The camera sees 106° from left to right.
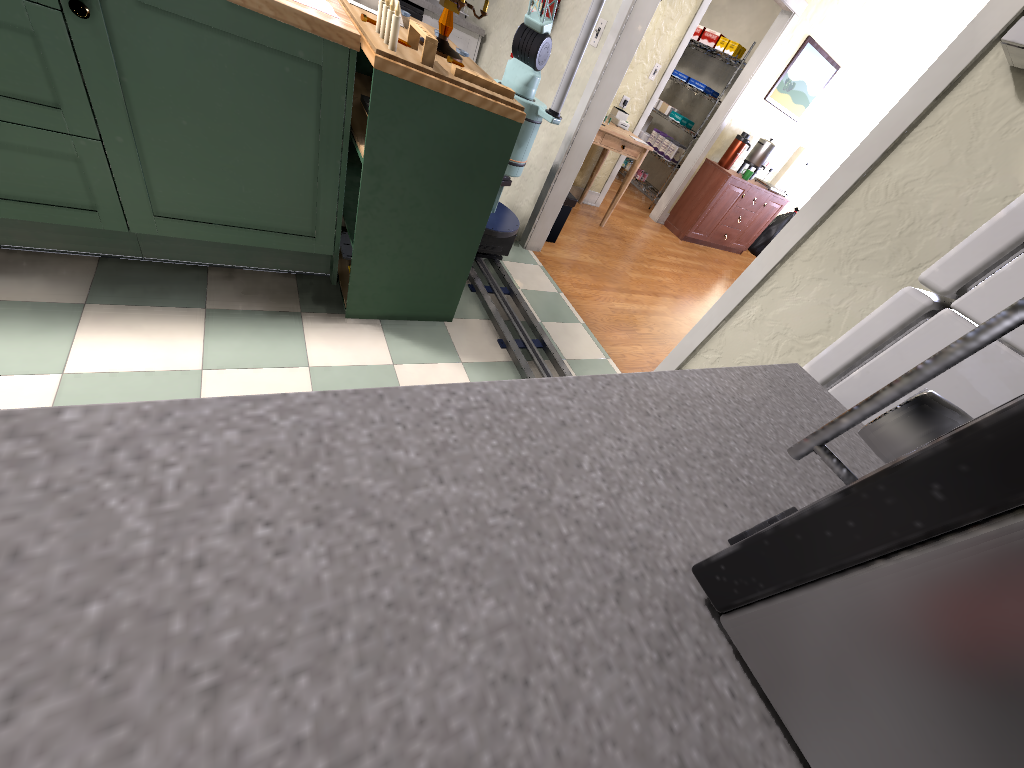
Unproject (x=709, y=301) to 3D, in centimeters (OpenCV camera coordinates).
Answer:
(182.5, -76.2, 354.1)

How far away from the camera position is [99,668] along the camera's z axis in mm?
148

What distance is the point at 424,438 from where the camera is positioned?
274 mm

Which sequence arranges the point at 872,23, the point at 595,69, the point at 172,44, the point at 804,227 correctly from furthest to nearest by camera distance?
the point at 872,23 > the point at 595,69 > the point at 804,227 > the point at 172,44

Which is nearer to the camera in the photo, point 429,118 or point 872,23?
point 429,118

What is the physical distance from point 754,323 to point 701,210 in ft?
11.887

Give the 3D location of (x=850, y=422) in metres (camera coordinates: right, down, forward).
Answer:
(0.259, 0.029, 0.293)

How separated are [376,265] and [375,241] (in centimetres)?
10.2

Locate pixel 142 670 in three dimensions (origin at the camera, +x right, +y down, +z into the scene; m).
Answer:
(-0.146, 0.113, 0.151)

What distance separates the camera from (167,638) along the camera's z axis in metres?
0.160

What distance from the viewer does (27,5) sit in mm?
885

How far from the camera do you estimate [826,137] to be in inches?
190.22

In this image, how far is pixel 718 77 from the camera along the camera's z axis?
467.4 centimetres

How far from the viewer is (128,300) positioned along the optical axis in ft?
4.214

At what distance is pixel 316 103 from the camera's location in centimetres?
122.6

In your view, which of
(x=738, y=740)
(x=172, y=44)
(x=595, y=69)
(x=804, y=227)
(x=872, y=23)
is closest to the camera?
(x=738, y=740)

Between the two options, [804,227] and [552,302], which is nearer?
[804,227]

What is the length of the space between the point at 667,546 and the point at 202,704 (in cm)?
27.9

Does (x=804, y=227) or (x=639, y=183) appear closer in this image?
(x=804, y=227)

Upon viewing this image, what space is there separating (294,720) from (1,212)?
6.003 feet

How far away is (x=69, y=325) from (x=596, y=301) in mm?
2453

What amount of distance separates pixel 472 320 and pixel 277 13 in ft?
3.987

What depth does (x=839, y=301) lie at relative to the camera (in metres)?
1.272
